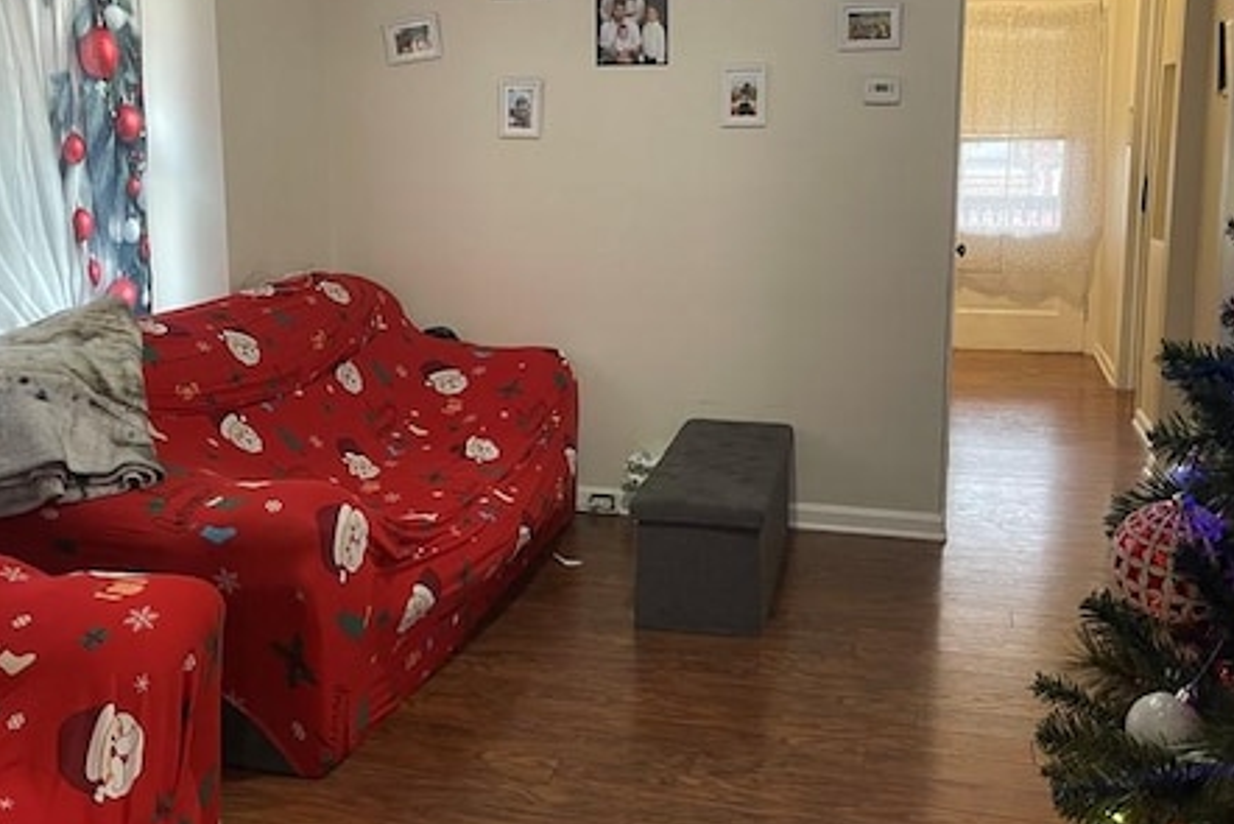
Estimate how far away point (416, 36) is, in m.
4.281
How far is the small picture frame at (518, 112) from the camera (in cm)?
422.7
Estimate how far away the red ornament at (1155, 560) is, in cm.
148.4
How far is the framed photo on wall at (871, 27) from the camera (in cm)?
390.8
